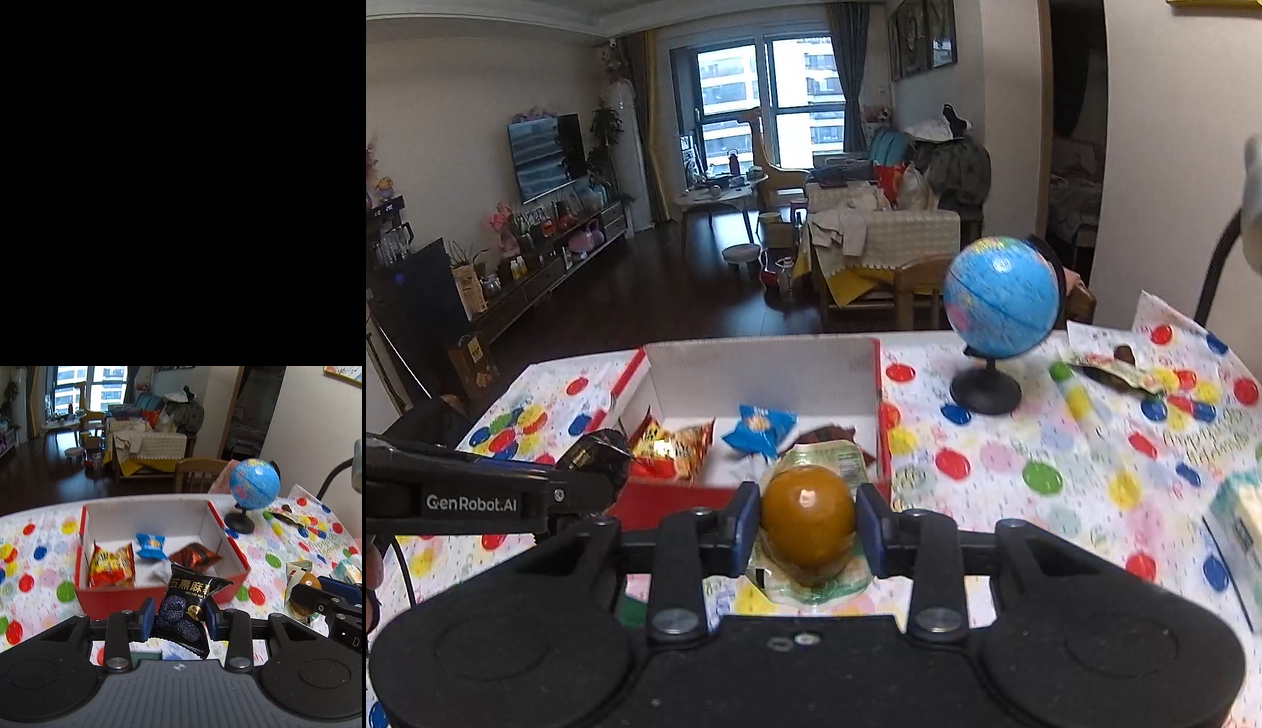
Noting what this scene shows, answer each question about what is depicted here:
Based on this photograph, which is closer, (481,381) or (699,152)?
(481,381)

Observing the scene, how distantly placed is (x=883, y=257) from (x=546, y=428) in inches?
68.07

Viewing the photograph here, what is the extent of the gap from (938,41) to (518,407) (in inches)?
110.29

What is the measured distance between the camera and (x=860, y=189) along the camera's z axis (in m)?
2.23

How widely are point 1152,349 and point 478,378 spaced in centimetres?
272.8

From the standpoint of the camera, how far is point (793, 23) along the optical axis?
375.5 centimetres

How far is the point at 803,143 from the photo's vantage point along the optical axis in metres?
4.54

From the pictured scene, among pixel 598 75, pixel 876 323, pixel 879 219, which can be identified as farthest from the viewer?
pixel 598 75

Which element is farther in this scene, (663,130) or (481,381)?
(663,130)

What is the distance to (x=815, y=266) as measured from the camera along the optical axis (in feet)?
6.98

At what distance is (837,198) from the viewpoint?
2493 millimetres

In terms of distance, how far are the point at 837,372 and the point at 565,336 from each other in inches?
100.27

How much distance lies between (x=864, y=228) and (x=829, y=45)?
135.84 inches

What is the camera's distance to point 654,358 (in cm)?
51.3

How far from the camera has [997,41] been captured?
59.84 inches

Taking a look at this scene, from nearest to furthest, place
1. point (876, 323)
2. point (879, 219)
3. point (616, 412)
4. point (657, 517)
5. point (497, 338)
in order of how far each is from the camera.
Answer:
point (657, 517)
point (616, 412)
point (879, 219)
point (876, 323)
point (497, 338)

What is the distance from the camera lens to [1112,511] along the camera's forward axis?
368 millimetres

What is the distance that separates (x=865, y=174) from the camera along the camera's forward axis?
8.783ft

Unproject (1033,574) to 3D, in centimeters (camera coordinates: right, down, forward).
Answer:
(3.9, 3.6, 6.6)

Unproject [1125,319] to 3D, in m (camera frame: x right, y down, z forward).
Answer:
(0.815, -0.126, 0.967)

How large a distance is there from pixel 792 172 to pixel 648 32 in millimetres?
2337

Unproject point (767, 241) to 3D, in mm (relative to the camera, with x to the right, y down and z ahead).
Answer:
(-344, -919, 3263)

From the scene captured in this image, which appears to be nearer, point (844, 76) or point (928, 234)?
point (928, 234)
